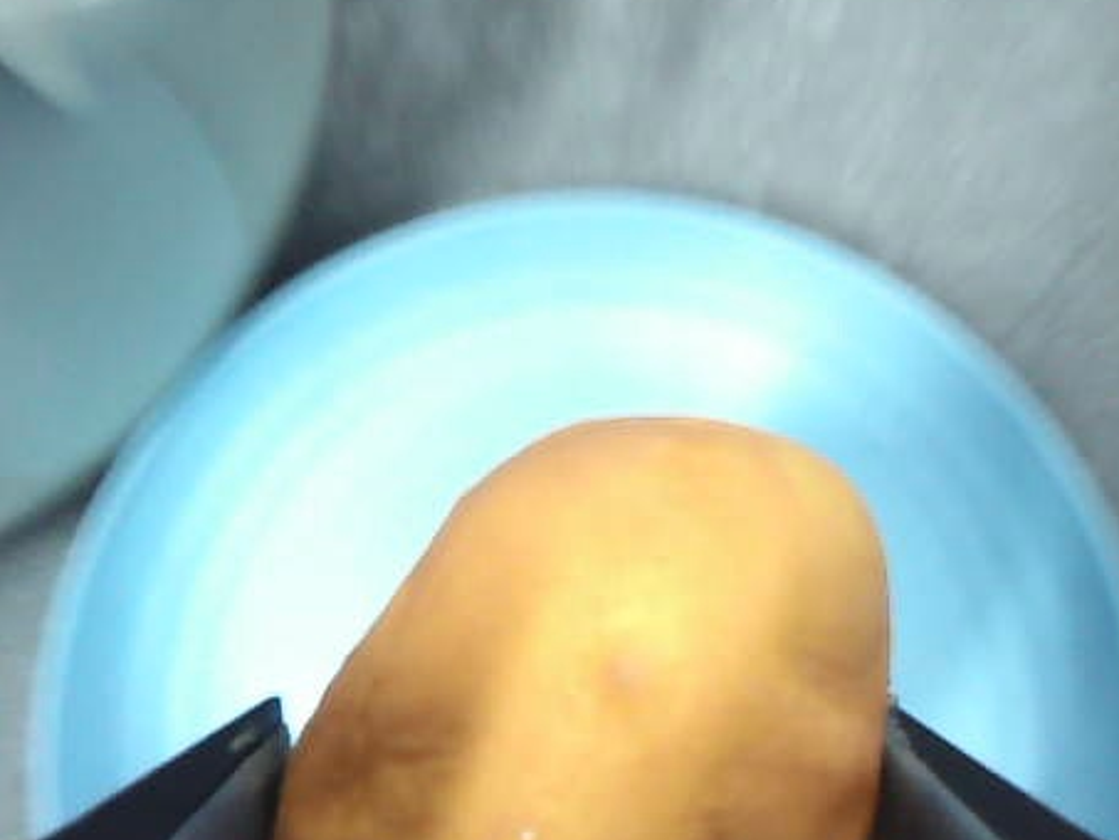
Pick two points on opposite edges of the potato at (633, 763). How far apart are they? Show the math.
Physical size ~ 5.8 cm
Edges: (290, 763), (880, 763)
Size in pixels = 880 - 290 = 590 px
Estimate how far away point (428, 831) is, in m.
0.090
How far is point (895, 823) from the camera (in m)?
0.112
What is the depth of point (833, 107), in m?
0.249
